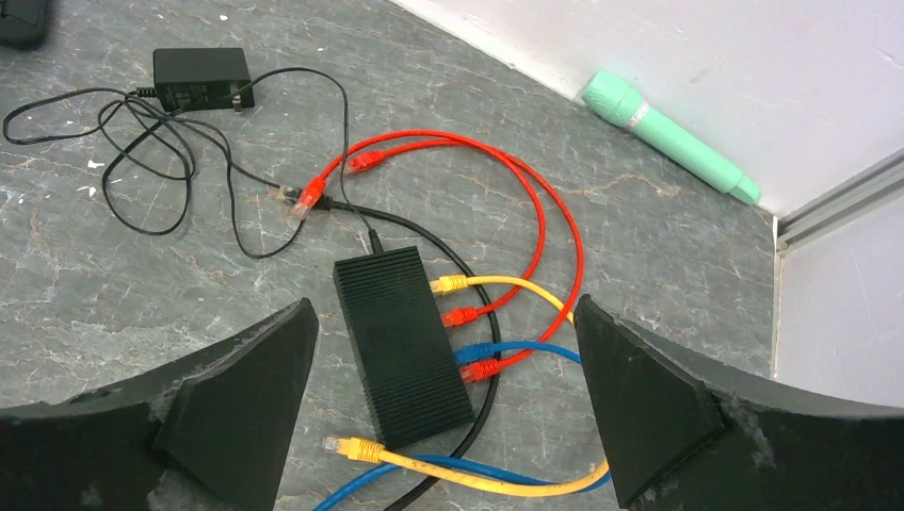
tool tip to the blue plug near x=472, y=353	204 millimeters
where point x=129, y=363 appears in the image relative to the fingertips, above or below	below
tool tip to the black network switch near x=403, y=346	186 millimeters
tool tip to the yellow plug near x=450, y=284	219 millimeters
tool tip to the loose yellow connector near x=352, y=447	187 millimeters
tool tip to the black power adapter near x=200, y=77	351 millimeters
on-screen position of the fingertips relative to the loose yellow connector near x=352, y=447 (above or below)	above
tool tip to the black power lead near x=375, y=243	228 millimeters
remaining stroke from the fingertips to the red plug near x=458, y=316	108 millimeters
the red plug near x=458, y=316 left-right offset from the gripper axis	right: 9 millimeters
